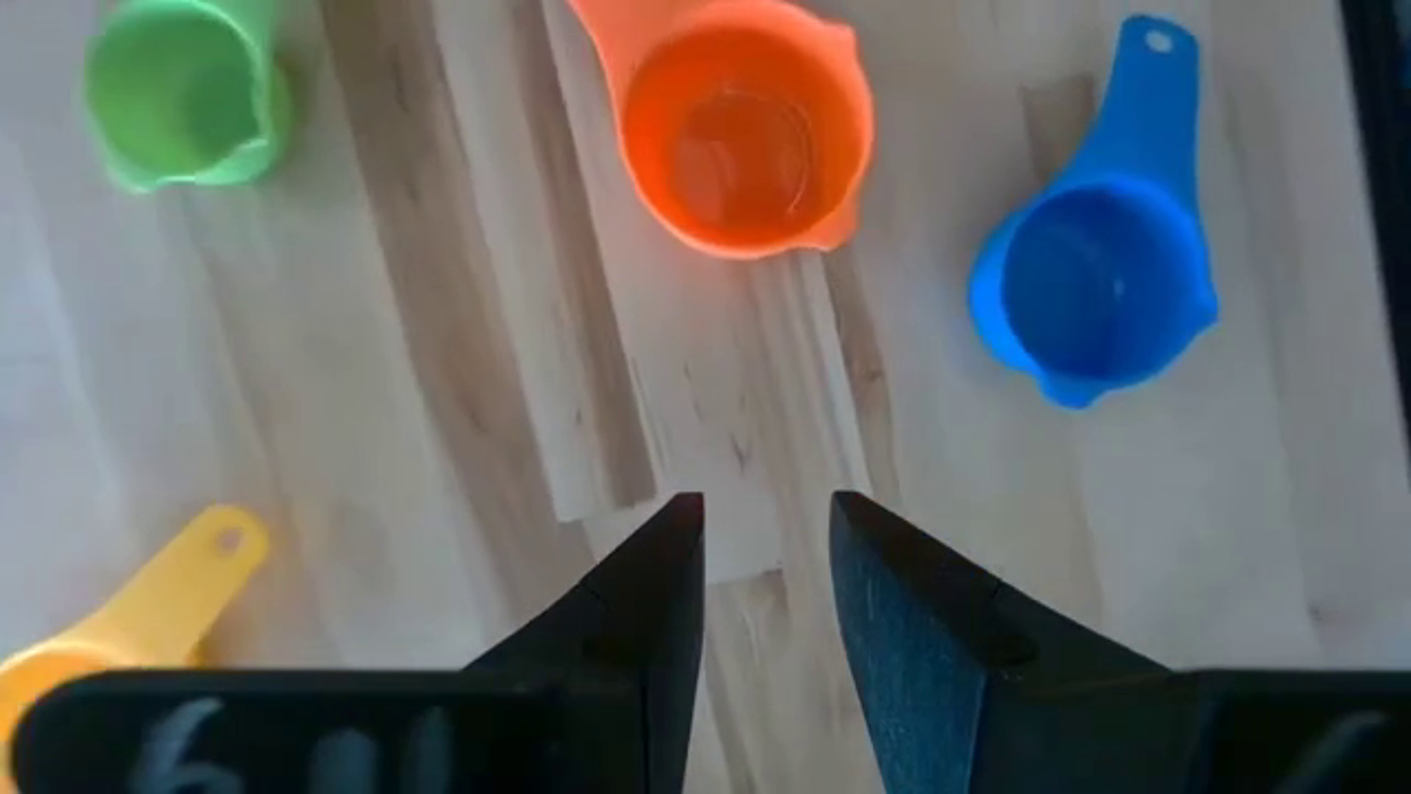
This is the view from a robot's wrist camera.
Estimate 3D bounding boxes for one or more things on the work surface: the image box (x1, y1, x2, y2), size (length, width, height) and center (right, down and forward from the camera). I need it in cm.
- blue measuring cup: [970, 15, 1217, 408]; [13.6, 7.9, 4.7]; [14.0, -6.9, 27.1] cm

